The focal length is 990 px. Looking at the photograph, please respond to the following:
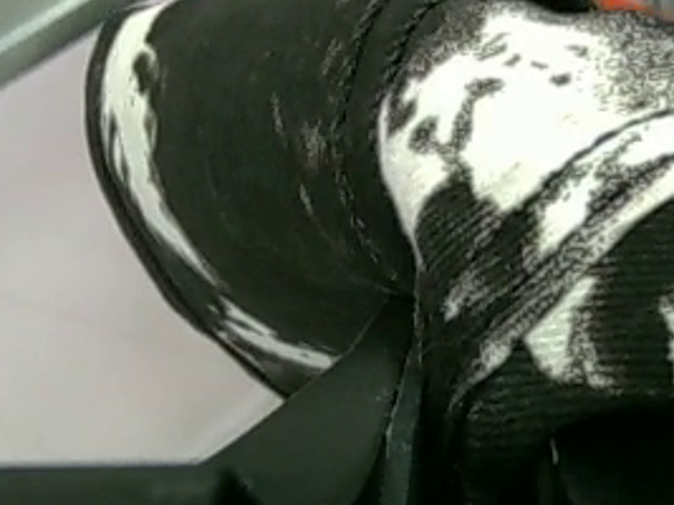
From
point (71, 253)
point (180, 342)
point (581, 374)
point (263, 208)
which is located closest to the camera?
point (581, 374)

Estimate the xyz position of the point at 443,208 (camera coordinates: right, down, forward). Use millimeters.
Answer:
(11, -4, 97)

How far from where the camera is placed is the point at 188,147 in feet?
0.536

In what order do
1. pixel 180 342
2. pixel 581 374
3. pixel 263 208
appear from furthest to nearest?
1. pixel 180 342
2. pixel 263 208
3. pixel 581 374

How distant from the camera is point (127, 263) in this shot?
0.695 metres

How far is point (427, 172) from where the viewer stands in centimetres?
10.1

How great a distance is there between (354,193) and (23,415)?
24.72 inches

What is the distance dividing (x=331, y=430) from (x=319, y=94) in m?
0.050

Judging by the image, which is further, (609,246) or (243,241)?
(243,241)

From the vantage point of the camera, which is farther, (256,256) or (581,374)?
(256,256)

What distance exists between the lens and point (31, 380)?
0.691m

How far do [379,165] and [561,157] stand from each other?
2.7cm

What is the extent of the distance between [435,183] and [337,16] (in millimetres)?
41

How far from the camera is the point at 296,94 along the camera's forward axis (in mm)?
132

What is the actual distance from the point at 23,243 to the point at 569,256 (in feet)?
1.974

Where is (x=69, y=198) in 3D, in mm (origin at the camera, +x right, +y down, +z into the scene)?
(-168, -36, 650)

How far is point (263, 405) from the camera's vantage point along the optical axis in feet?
2.731

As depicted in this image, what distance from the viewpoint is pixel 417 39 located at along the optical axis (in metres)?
0.115

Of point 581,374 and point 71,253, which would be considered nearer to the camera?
point 581,374

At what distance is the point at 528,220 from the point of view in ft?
0.287

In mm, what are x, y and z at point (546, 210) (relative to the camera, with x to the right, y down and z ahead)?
(19, -4, 87)

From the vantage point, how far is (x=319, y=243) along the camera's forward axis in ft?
0.437
